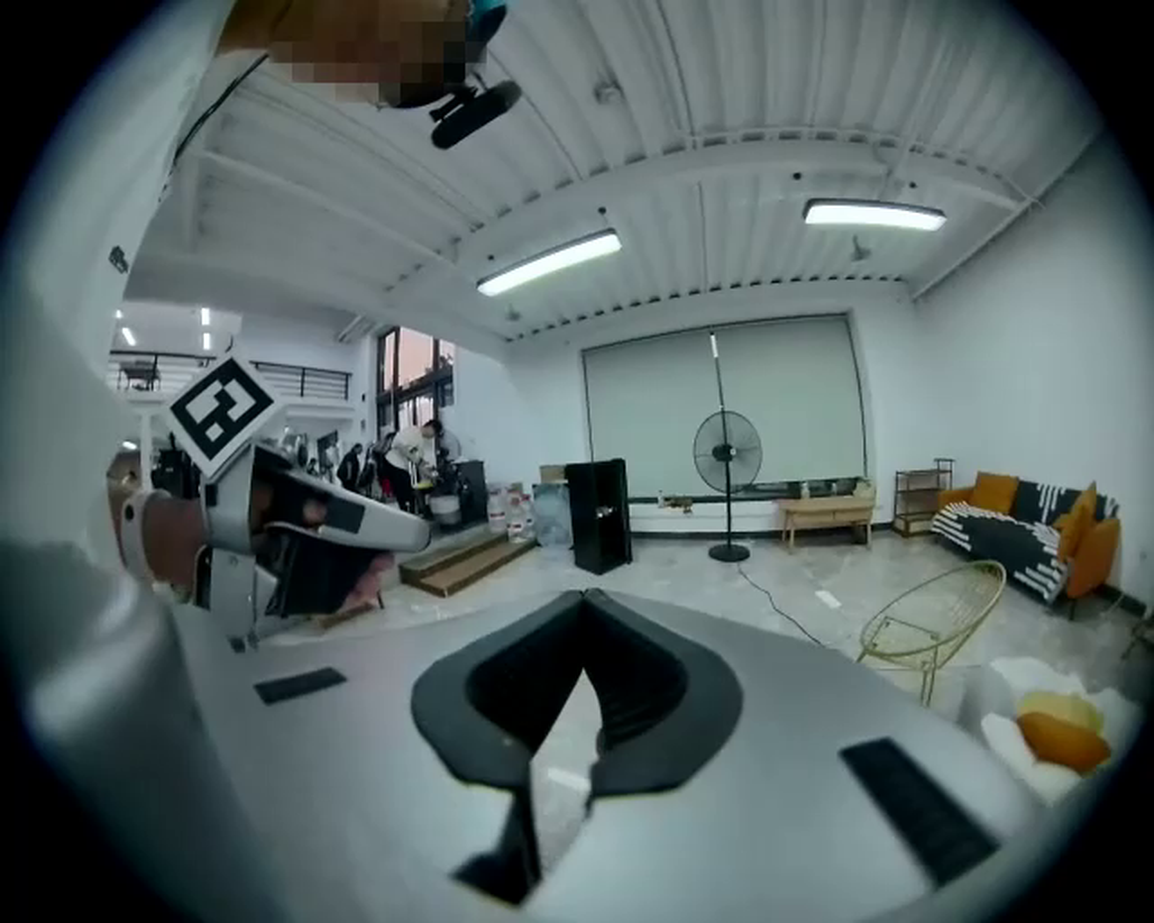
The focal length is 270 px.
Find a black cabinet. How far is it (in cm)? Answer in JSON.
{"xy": [595, 514], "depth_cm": 238.6}
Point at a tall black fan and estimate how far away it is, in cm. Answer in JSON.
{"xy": [725, 453], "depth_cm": 246.1}
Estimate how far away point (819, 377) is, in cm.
259.5
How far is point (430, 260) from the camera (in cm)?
188.3
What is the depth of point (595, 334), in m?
3.465
